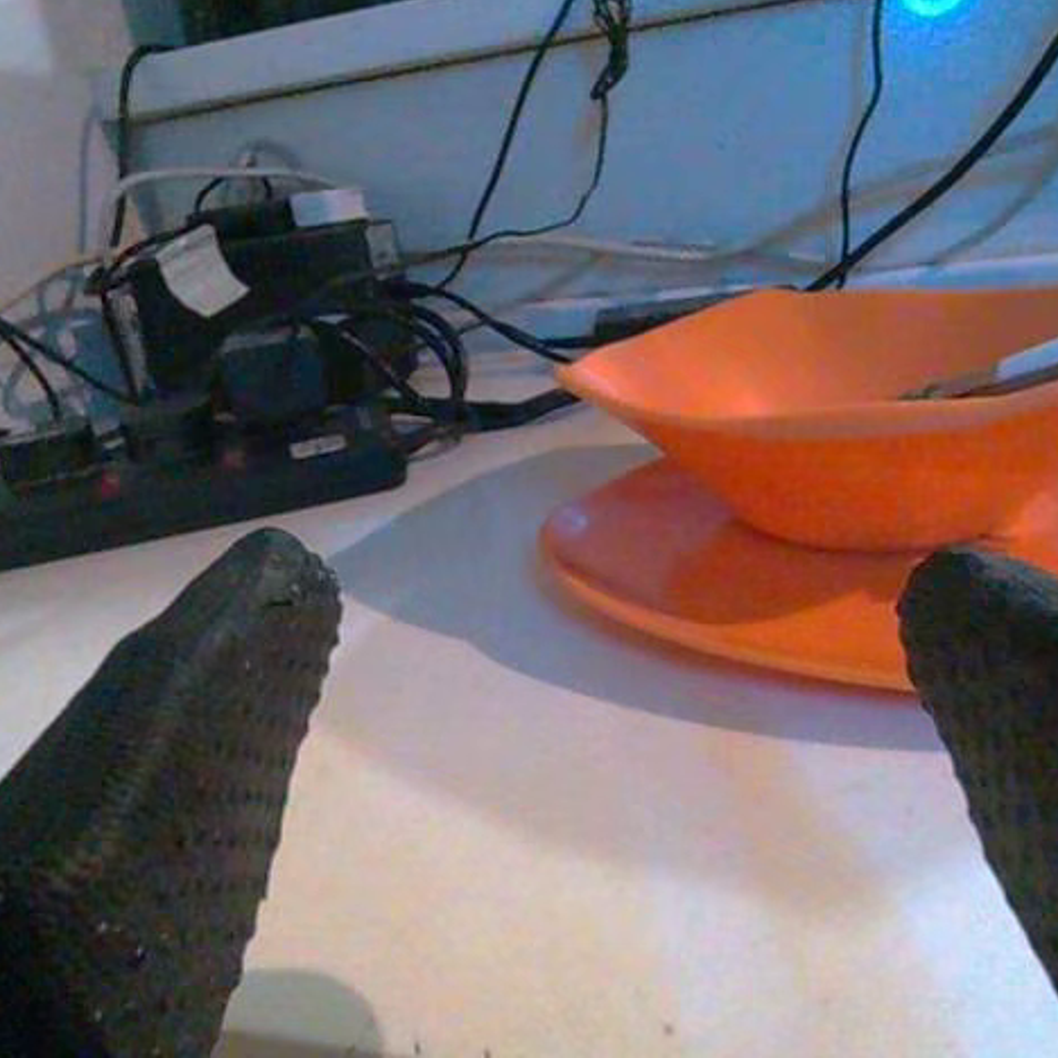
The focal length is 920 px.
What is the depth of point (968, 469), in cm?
23.2
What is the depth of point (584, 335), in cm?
60.0
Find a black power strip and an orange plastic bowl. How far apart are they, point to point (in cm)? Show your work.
Black power strip: at (125, 503), depth ≈ 38.8 cm
Orange plastic bowl: at (769, 392), depth ≈ 35.7 cm
Offset in the image plane ≈ 26.9 cm
Depth offset = 38.8 - 35.7 = 3.1 cm
Distance = √(offset in the image plane² + depth offset²) = √(26.9² + 3.1²) = 27.1 cm
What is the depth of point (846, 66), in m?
0.525
